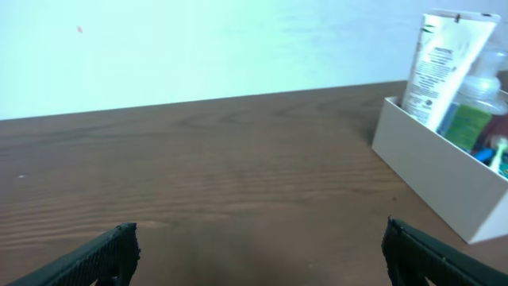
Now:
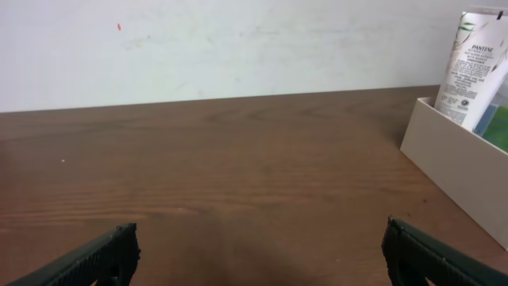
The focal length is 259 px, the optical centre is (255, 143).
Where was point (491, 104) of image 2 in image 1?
[453, 103]
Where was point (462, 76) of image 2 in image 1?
[425, 77]
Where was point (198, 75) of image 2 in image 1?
[167, 77]
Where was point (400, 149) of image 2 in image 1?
[371, 148]
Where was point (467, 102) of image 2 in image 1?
[430, 102]
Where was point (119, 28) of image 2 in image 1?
[80, 31]
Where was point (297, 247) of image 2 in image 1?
[272, 255]
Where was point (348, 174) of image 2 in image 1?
[321, 175]
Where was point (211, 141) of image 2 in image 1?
[183, 147]
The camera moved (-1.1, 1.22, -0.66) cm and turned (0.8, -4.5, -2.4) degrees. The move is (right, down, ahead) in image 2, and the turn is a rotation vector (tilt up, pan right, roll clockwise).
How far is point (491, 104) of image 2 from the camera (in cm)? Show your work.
Same point in image 1: (453, 103)
Lens distortion: small
Without the rotation = (453, 103) rotated by (-0.8, 4.5, 2.4) degrees = (489, 113)
Disparity in y = 113 - 104 = 9 px, too small to triangulate
Depth by eye ~ 33.9 cm
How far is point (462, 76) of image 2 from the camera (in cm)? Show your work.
Same point in image 1: (425, 77)
Lens distortion: small
Without the rotation = (425, 77) rotated by (-0.8, 4.5, 2.4) degrees = (458, 85)
Disparity in y = 85 - 76 = 9 px, too small to triangulate
Depth by eye ~ 30.7 cm
